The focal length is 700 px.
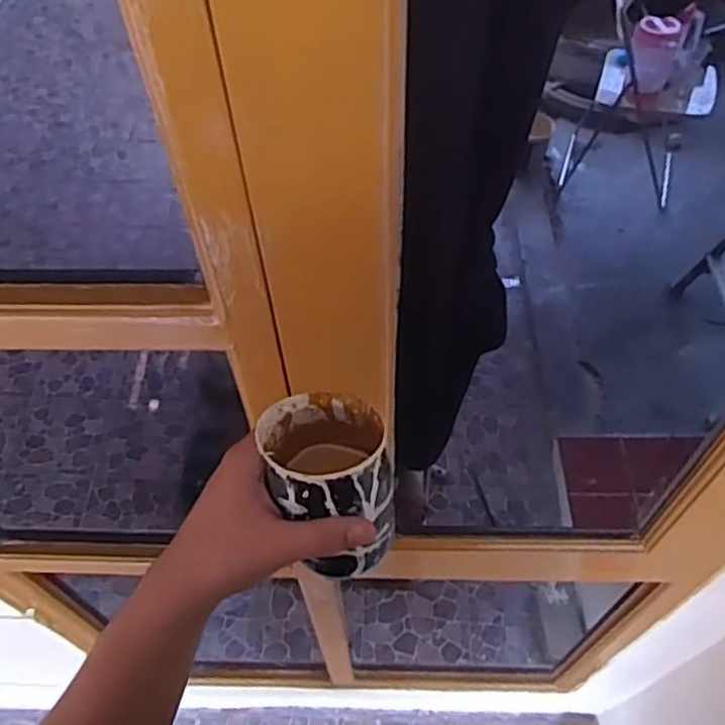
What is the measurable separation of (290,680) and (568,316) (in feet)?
4.99

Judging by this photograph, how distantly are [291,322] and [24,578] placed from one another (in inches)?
30.79

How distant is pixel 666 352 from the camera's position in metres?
2.29

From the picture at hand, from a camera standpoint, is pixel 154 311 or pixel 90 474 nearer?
pixel 154 311

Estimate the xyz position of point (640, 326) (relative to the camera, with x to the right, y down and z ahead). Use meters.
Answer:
(0.946, -0.122, 2.376)

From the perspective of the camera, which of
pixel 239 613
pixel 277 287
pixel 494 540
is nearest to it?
pixel 277 287

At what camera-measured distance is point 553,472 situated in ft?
6.90

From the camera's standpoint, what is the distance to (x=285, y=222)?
405mm

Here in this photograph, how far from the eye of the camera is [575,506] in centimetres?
200.4

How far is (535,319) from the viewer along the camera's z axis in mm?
2528

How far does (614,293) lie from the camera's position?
246.6 cm

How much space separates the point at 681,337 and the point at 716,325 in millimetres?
113

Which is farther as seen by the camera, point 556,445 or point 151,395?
point 151,395

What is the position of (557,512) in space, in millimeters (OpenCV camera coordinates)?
(564, 433, 2017)

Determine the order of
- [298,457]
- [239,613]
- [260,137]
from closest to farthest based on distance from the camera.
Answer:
[260,137], [298,457], [239,613]

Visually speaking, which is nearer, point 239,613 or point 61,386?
point 239,613

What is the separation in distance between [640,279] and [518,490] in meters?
0.94

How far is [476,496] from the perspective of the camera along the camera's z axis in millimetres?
2111

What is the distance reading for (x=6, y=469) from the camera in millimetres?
2243

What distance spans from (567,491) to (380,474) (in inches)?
71.34

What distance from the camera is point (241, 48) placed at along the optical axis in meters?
0.32

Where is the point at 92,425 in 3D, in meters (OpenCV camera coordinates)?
(-0.914, 0.213, 2.364)

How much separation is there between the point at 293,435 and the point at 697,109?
8.710ft
